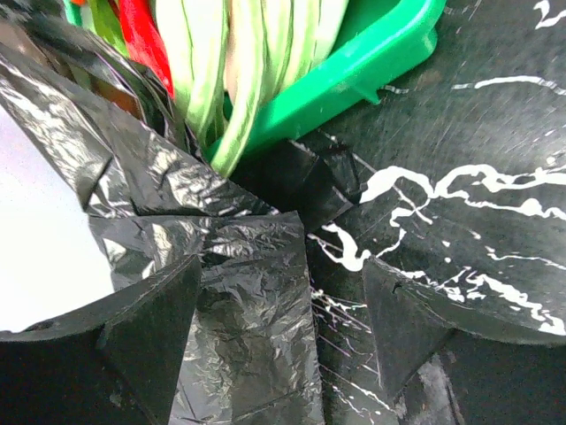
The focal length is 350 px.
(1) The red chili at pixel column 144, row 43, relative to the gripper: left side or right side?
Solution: Left!
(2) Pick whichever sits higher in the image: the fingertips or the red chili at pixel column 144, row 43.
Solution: The red chili at pixel column 144, row 43 is higher in the image.
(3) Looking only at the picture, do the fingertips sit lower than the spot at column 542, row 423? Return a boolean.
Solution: False.
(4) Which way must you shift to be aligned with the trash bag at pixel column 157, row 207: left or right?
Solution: From what I can see, left.
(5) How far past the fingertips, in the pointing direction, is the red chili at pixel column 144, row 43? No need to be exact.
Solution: About 6 in, forward only.
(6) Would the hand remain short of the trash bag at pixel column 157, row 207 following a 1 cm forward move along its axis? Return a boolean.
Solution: true
